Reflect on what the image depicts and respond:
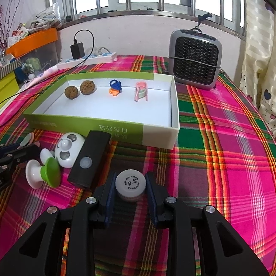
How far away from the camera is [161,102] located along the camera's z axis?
0.22m

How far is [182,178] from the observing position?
0.427ft

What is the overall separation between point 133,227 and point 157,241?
26 millimetres

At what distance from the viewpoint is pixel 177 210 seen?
0.07m

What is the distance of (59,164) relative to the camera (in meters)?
0.13

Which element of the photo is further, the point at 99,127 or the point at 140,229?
the point at 99,127

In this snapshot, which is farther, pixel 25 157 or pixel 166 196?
pixel 25 157

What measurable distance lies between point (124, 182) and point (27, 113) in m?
0.20

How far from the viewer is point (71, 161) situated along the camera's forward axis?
0.13 metres

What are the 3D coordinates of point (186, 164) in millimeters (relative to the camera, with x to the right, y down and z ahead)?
(56, 30, 141)

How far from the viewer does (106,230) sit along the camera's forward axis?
94mm

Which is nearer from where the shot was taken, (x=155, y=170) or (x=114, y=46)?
(x=155, y=170)

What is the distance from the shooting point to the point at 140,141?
15.2cm

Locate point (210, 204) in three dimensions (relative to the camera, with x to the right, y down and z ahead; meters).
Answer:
(0.077, 0.068, 0.109)

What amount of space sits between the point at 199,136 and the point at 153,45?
50.5 centimetres

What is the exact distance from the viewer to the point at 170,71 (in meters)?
0.26

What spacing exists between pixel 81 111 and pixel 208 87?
0.27 m
